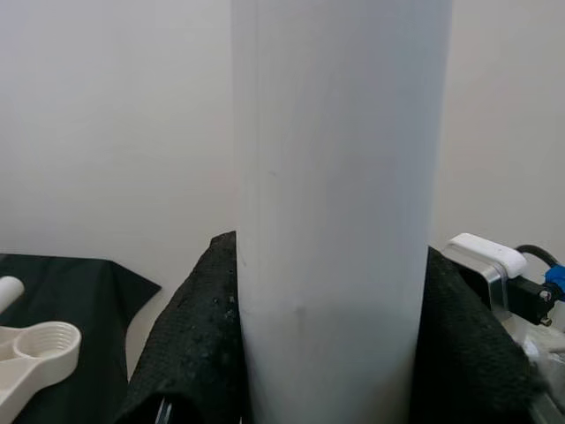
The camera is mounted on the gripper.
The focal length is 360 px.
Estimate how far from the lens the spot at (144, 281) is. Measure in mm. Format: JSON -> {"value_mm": 674}
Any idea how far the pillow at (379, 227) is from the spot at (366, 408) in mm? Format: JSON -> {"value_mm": null}
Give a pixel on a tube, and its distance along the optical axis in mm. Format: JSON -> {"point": [340, 221], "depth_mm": 55}
